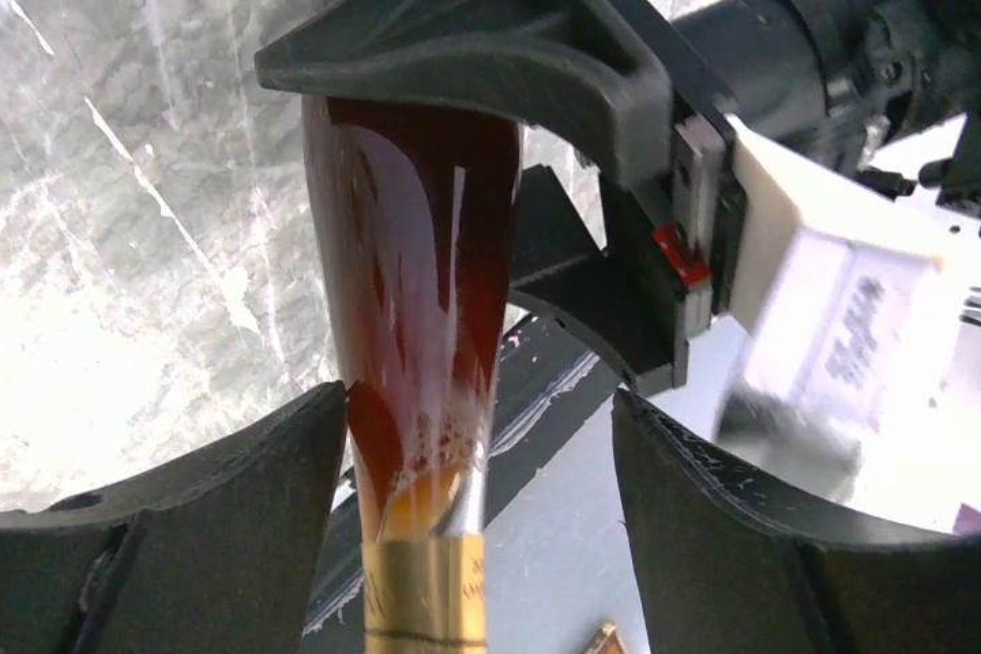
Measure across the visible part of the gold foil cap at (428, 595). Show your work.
Actual size: about 2.6 cm
Edge pixels: (365, 597), (482, 594)
Apparent size = sqrt((482 - 365)^2 + (597 - 594)^2) = 117 px
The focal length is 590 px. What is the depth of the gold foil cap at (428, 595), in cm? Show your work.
Depth = focal length * actual size / apparent size = 590 * 2.6 / 117 = 13.1 cm
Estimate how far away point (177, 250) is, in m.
0.252
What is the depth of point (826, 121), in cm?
15.1
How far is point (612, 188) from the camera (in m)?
0.172
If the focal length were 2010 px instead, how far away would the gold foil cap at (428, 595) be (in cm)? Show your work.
Depth = focal length * actual size / apparent size = 2010 * 2.6 / 117 = 44.7 cm
